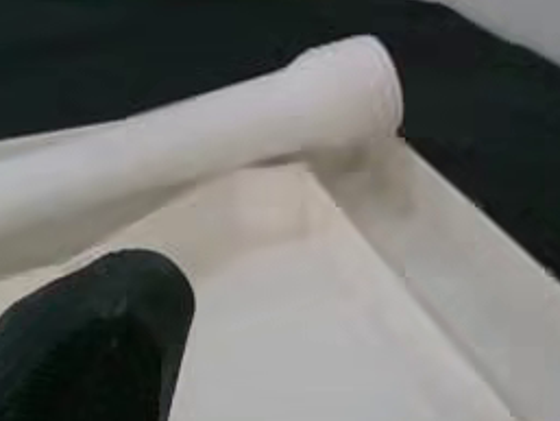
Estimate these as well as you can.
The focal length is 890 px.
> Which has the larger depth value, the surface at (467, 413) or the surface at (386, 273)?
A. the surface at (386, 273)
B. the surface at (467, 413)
A. the surface at (386, 273)
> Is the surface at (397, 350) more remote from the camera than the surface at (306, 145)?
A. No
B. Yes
A. No
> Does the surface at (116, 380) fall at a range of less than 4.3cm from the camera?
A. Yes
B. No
B. No
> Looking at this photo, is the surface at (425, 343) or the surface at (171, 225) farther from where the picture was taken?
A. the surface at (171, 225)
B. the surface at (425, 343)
A. the surface at (171, 225)
